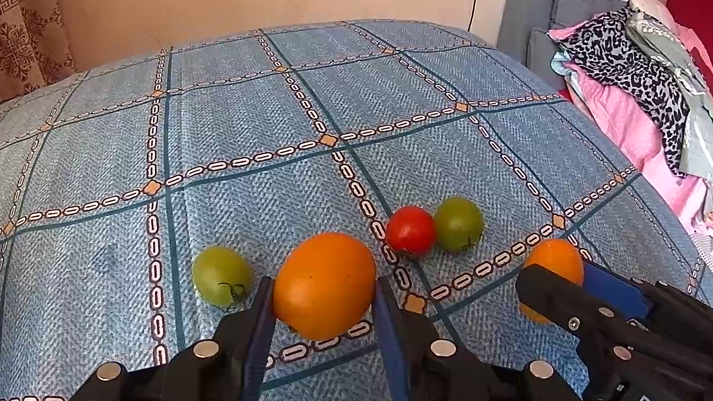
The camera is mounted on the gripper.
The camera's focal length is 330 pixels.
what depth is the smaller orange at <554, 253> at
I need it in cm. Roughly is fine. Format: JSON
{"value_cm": 12}
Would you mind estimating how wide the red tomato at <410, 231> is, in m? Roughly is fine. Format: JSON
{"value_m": 0.03}
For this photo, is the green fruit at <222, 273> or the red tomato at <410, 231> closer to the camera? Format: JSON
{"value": "green fruit"}
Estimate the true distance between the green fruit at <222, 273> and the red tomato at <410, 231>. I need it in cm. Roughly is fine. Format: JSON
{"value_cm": 9}
